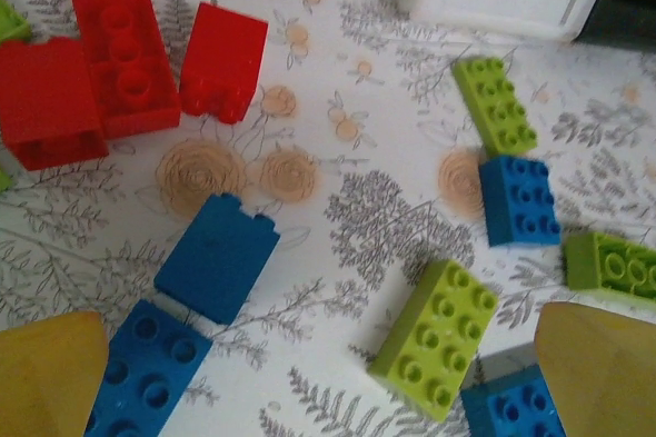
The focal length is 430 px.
To put a marker next to the small blue brick at (x=158, y=354) on the side farthest from the green brick at (x=497, y=111), should it go on the left or right of the small blue brick at (x=158, y=354) in the photo?
Answer:
Left
If a perception system reported the green lego at (x=425, y=356)'s side relative to the gripper in the camera view without error, which side would it report, left or right?
Answer:
Right
When shrinking the frame from the left edge only, which survives the crop longest, the small blue brick at (x=158, y=354) or the green lego at (x=425, y=356)?
Answer:
The green lego
From the camera's perspective, should a hand pushing the green brick at (x=497, y=111) sideways toward the gripper start on its left or right side?
Answer:
Right
If you scatter-plot the objects' pixel coordinates on matplotlib's default y-up axes without inverting them, which of the small blue brick at (x=158, y=354) or the blue lego at (x=210, y=272) is plotted higher?
Answer:
The small blue brick
